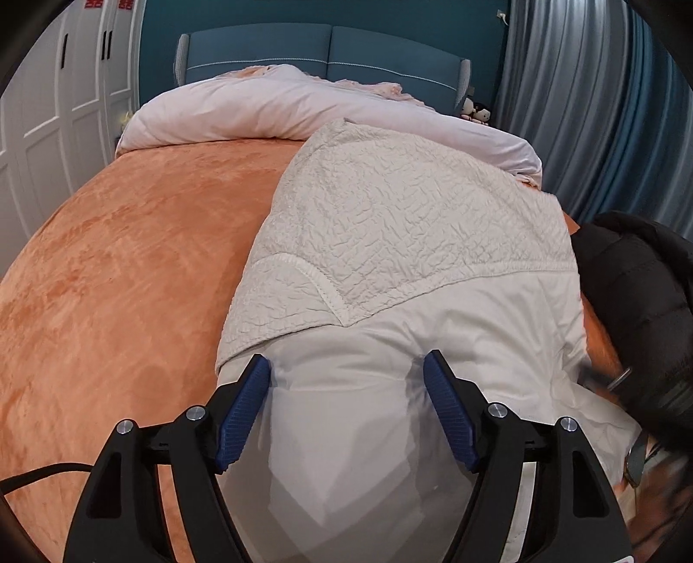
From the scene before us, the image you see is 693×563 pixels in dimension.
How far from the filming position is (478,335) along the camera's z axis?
0.443 feet

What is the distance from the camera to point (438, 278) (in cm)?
15.0

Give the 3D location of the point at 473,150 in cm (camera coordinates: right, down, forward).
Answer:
(44.1, -49.2, 77.4)

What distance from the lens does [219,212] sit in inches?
15.23

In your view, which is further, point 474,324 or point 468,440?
point 474,324

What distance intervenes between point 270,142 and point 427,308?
794 millimetres

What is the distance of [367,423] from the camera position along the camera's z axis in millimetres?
109

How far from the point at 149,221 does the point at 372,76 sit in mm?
1550

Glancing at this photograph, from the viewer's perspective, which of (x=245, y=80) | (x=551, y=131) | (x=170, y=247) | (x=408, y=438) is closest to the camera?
(x=408, y=438)

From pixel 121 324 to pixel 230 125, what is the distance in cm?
73.0

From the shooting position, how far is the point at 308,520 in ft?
0.272

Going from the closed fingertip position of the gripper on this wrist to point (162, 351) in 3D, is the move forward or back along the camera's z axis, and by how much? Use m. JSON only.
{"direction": "forward", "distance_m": 0.075}

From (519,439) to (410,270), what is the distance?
0.111 meters

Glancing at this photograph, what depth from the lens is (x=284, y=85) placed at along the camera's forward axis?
0.651m

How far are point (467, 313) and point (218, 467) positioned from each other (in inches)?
5.36

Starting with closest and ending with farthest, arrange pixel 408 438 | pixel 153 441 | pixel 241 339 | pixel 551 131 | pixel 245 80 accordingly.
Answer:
pixel 153 441 → pixel 408 438 → pixel 241 339 → pixel 245 80 → pixel 551 131

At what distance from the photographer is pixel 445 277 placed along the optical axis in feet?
0.496

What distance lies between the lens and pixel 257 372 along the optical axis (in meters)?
0.105

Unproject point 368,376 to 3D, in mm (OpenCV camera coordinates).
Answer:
(10, 40, 122)

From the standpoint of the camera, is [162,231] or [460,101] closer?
[162,231]

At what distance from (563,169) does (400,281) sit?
168.1 cm

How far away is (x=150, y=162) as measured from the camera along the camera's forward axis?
56.8 cm

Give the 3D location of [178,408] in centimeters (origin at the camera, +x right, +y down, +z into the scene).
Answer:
(-14.0, 9.7, 17.4)

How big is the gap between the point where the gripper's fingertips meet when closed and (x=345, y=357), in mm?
8

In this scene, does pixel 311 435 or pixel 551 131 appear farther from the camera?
pixel 551 131

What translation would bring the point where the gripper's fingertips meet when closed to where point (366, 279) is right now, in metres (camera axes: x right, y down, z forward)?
(0.011, -0.041, 0.018)

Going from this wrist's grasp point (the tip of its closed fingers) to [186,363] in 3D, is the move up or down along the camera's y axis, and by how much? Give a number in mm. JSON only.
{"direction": "down", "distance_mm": 31}
